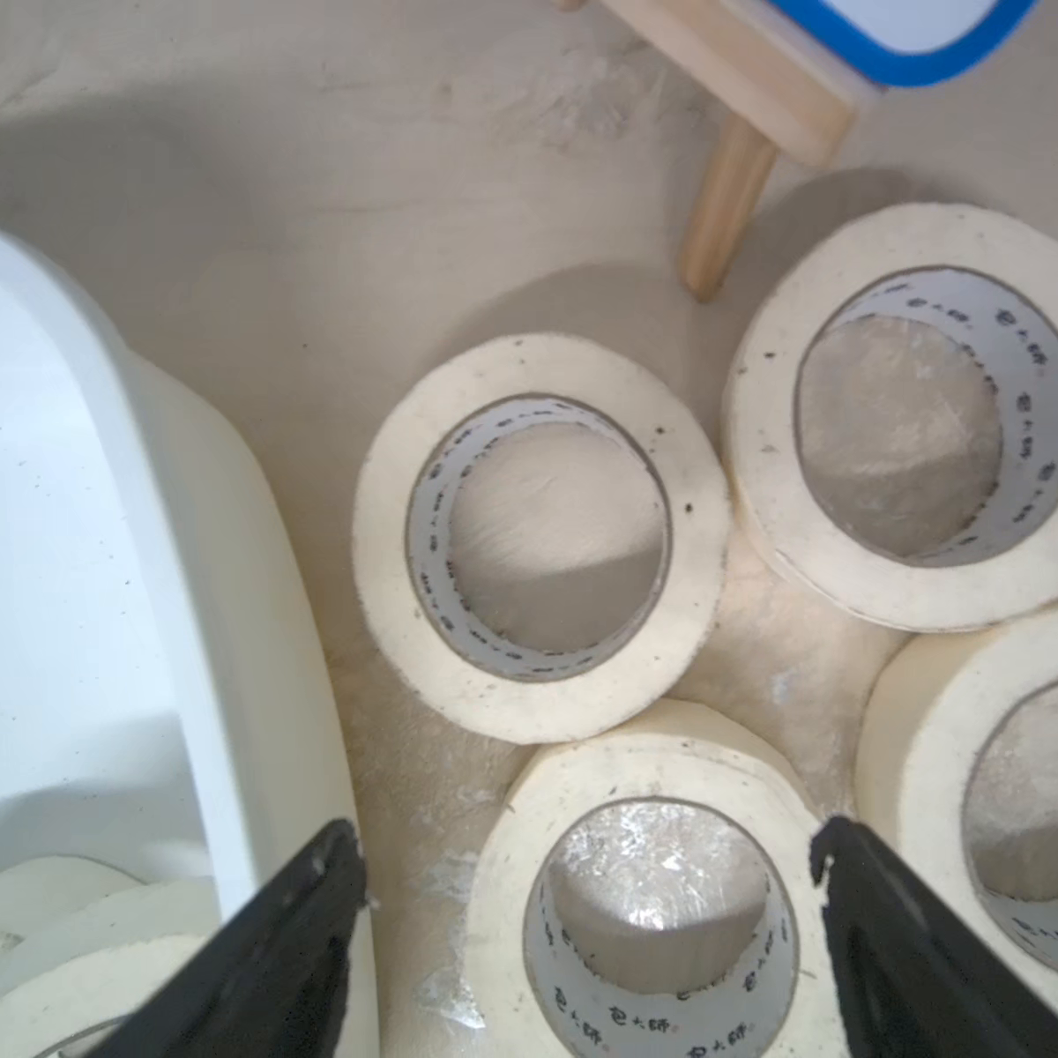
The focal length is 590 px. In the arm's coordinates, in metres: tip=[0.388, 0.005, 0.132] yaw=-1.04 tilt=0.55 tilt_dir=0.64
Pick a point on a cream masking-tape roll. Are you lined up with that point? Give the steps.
Cream masking-tape roll: pixel (680, 755)
Going straight down, the gripper lands at: (619, 734)
Gap right in the picture: about 0.018 m
Gap up in the picture: about -0.005 m
Picture right, in the arm's axes = (cos(yaw), sin(yaw)) = (cos(-1.04), sin(-1.04)) = (0.506, -0.862)
Picture up, in the arm's axes = (-sin(yaw), cos(yaw)) = (0.862, 0.506)
Move = gap right * picture right + gap up * picture up = 0.018 * (0.506, -0.862) + (-0.005) * (0.862, 0.506) = (0.005, -0.018) m
Target = tip + move = (0.388, 0.005) + (0.005, -0.018) = (0.393, -0.013) m
Distance to move = sqrt(0.005^2 + (-0.018)^2) = 0.019 m
Lined up (within 0.02 m)? 0.019 < 0.02, so yes
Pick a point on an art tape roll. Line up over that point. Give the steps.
Art tape roll: pixel (962, 270)
Going straight down, the gripper lands at: (619, 734)
Gap right in the picture: about 0.099 m
Gap up in the picture: about 0.126 m
Picture right, in the arm's axes = (cos(yaw), sin(yaw)) = (cos(-1.04), sin(-1.04)) = (0.506, -0.862)
Picture up, in the arm's axes = (-sin(yaw), cos(yaw)) = (0.862, 0.506)
Move = gap right * picture right + gap up * picture up = 0.099 * (0.506, -0.862) + 0.126 * (0.862, 0.506) = (0.159, -0.022) m
Target = tip + move = (0.388, 0.005) + (0.159, -0.022) = (0.547, -0.017) m
Distance to move = sqrt(0.159^2 + (-0.022)^2) = 0.161 m
Already lined up (within 0.02 m)? 0.161 >= 0.02, so no
